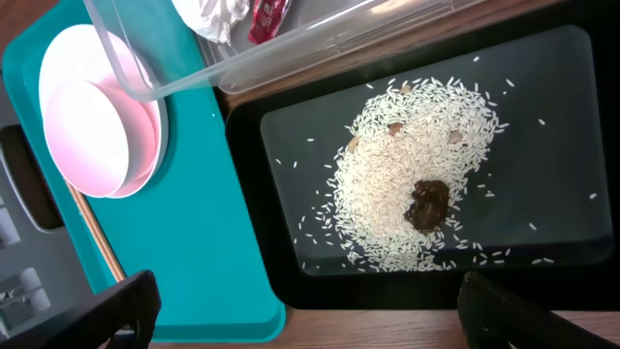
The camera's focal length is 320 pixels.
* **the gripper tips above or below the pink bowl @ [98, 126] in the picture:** Below
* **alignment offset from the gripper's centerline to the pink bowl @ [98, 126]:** Left: 243 mm and down: 29 mm
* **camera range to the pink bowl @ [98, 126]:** 360 mm
